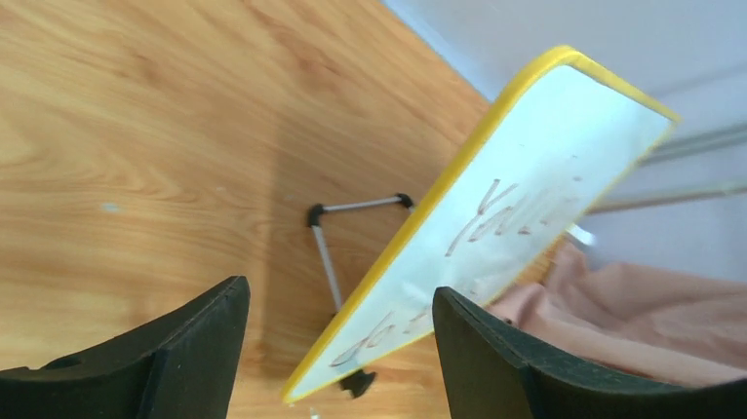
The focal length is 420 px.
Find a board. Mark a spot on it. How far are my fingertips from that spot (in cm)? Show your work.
Where the fingertips would meet: at (338, 290), depth ~ 14.9 cm
Board: at (567, 131), depth ~ 21.9 cm
Forward = object depth - fingertip depth = 21.9 - 14.9 = 7.0 cm
Right of the fingertips ~ 11.9 cm
Down from the fingertips ~ -7.5 cm
Distance = sqrt(forward**2 + right**2 + down**2) = sqrt(7.0**2 + 11.9**2 + (-7.5)**2) = 15.7 cm
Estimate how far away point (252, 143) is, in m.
0.35
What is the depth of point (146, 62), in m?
0.30
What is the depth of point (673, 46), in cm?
58.3
